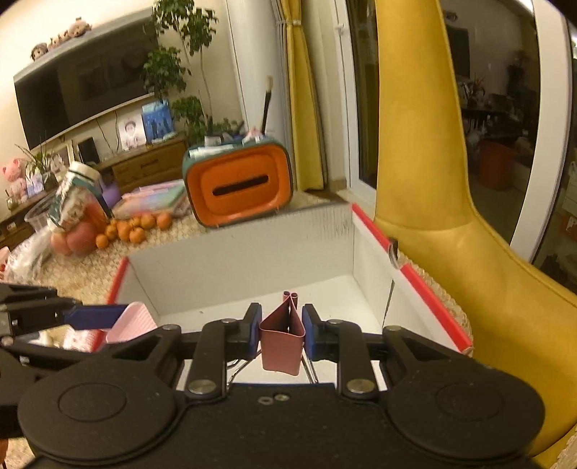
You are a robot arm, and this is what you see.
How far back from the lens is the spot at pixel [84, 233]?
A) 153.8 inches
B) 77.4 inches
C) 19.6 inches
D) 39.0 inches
C
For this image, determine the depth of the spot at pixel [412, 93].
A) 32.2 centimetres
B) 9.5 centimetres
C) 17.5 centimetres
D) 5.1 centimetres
A
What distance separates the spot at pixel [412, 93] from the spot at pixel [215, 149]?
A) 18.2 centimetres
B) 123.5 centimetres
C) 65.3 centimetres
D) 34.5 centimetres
D
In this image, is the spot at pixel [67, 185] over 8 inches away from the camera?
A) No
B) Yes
B
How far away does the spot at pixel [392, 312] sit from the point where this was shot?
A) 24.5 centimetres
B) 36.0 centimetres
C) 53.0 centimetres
A
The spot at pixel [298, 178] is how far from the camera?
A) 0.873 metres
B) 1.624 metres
B
